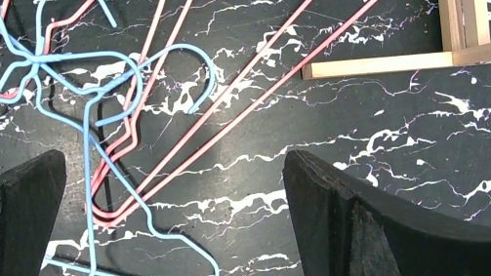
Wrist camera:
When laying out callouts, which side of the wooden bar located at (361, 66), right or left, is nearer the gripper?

left

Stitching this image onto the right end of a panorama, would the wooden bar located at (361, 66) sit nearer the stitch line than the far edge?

no

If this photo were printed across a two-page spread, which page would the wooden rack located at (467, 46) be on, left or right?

right

